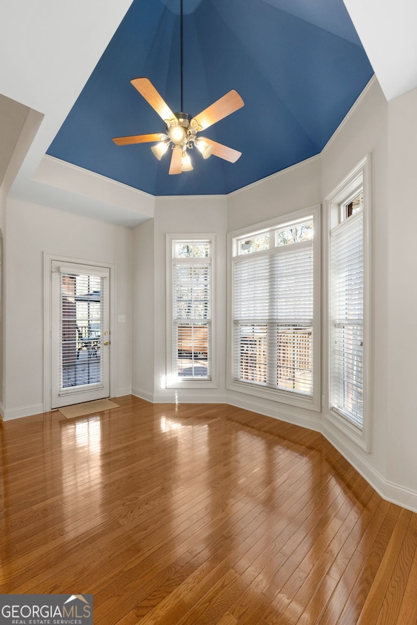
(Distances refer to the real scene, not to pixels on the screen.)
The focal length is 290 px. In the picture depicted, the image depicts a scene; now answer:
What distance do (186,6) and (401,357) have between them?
372cm

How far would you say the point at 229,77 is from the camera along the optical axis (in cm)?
320

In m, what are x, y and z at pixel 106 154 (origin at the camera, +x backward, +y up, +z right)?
(-3.88, 2.12, -1.37)

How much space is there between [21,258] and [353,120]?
4.36 m

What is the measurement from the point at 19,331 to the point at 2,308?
422 mm

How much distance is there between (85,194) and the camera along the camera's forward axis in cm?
398

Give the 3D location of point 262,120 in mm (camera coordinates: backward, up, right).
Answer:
(-3443, 2278, 646)

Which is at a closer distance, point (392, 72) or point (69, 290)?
point (392, 72)

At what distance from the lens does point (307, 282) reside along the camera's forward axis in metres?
3.65

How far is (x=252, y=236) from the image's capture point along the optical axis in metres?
4.31

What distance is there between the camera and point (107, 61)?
9.90 feet

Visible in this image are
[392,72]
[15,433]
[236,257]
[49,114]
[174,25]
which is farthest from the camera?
[236,257]

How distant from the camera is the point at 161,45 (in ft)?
10.1

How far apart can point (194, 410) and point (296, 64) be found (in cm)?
424

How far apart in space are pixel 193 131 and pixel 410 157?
1.67m

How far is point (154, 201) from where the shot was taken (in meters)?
4.69

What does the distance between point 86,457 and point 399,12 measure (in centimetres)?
410

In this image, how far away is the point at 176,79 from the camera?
3369 mm

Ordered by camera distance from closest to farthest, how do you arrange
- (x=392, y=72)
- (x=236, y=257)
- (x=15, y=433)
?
(x=392, y=72), (x=15, y=433), (x=236, y=257)

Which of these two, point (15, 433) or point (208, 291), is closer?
point (15, 433)

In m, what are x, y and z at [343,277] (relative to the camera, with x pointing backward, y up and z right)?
(-3.04, 0.37, 1.41)

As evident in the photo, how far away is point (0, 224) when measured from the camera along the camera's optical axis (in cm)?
433

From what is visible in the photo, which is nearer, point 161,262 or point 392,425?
point 392,425
